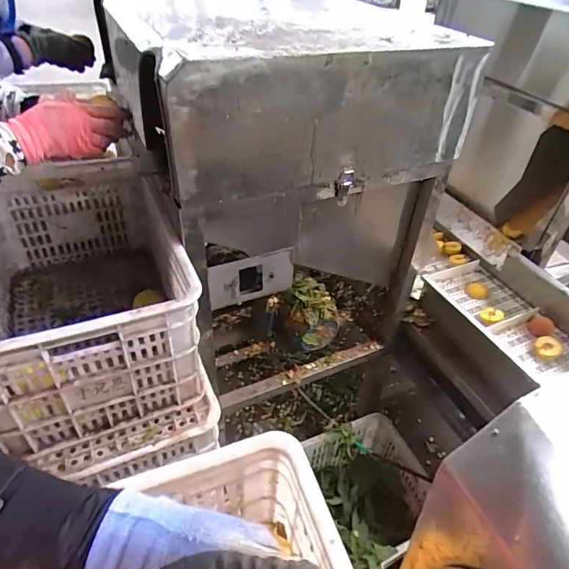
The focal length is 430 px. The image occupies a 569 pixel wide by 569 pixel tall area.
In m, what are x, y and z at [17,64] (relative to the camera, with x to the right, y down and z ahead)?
(-0.602, -0.497, 0.966)

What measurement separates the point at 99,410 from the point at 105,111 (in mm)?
499

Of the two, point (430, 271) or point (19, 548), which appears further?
point (430, 271)

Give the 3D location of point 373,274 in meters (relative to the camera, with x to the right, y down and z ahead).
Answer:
(0.233, -0.027, 1.109)

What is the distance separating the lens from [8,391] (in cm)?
62.6

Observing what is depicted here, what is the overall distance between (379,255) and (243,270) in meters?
0.36

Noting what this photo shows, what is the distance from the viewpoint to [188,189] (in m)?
0.68

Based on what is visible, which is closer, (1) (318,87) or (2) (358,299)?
(1) (318,87)

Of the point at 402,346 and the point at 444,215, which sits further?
the point at 444,215

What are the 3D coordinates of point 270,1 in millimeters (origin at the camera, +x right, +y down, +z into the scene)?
(-31, -626, 927)

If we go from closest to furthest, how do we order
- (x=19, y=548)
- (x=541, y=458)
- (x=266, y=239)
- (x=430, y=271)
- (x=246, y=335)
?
(x=541, y=458) < (x=19, y=548) < (x=266, y=239) < (x=246, y=335) < (x=430, y=271)

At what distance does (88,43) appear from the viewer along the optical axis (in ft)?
3.40

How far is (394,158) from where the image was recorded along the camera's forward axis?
0.84m

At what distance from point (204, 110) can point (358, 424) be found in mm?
1076

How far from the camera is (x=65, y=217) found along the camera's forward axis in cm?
98.8

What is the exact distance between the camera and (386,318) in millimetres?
1316

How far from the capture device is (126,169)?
3.169 feet

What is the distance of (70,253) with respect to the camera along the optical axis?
1060 mm

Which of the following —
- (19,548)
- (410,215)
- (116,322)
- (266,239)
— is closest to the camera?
(19,548)

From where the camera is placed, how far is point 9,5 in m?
1.01

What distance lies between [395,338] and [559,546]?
4.015ft

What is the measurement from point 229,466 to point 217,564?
192 millimetres

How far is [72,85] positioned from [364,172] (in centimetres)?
90.2
